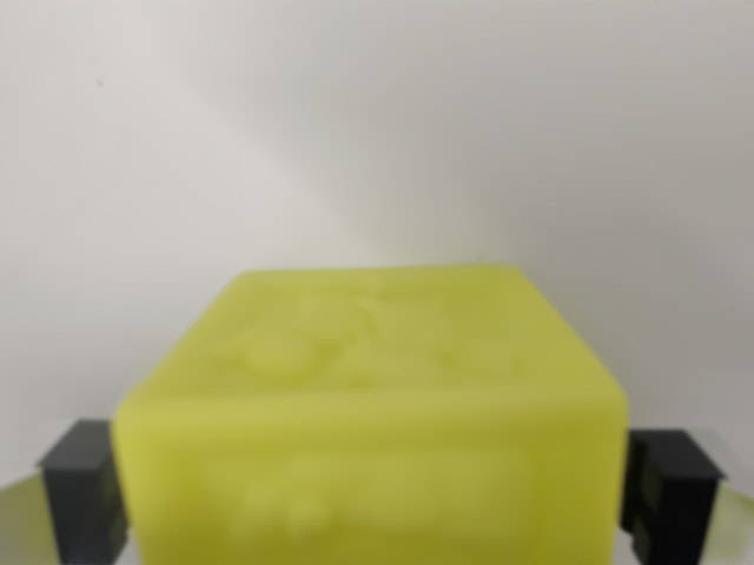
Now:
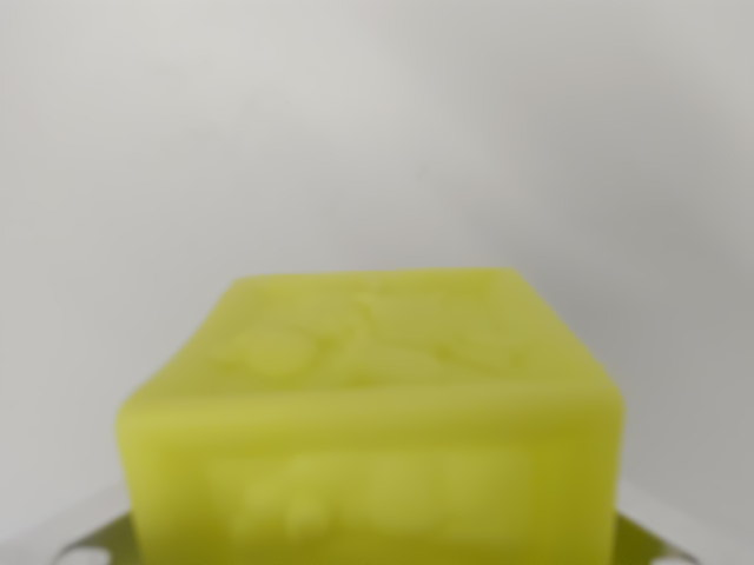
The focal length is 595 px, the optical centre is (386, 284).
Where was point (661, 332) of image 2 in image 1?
out of view
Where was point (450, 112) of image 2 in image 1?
[558, 108]
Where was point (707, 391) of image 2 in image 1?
out of view
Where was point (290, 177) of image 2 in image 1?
[123, 282]
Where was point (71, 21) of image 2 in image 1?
out of view
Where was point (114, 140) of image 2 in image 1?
out of view
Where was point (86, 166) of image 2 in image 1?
out of view
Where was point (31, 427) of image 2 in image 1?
out of view
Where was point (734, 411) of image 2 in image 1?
out of view
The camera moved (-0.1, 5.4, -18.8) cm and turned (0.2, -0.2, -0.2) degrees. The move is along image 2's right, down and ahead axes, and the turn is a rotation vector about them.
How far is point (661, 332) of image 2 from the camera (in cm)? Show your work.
Same point in image 1: out of view, so can't triangulate
Estimated depth ≈ 32.0 cm
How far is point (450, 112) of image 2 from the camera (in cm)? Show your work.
Same point in image 1: (558, 108)
Lens distortion: small
Corrected for the turn = (558, 108) rotated by (-0.2, 0.2, 0.2) degrees = (561, 111)
Disparity in x = 561 - 450 = 111 px
Pixels from centre = 561 - 386 = 175 px
Depth = (focal length * move right - pixels from centre * move ahead) / disparity = (595 * (-0.1) - 175 * (-18.8)) / 111 = (-59.5 - (-3290)) / 111 = 3230.5 / 111 = 29.1 cm
